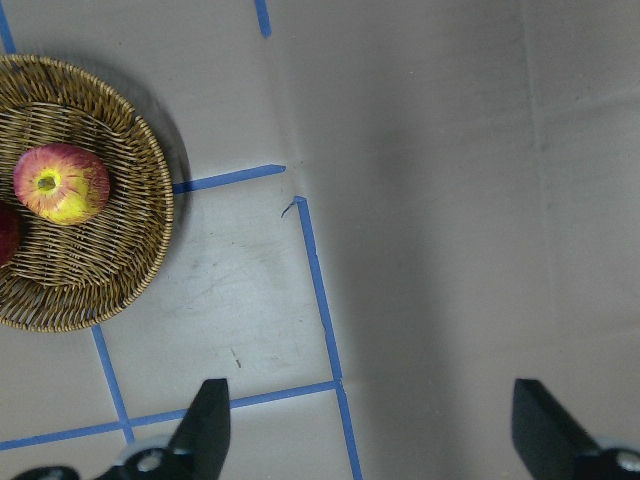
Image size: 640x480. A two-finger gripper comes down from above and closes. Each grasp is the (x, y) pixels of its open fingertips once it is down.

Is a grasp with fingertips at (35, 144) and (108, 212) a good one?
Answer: Yes

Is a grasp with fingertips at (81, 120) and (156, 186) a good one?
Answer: No

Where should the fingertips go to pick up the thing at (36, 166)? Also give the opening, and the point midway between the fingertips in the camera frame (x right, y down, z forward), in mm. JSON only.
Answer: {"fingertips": [[54, 132], [85, 230]], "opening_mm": 90, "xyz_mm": [-234, -51, 421]}

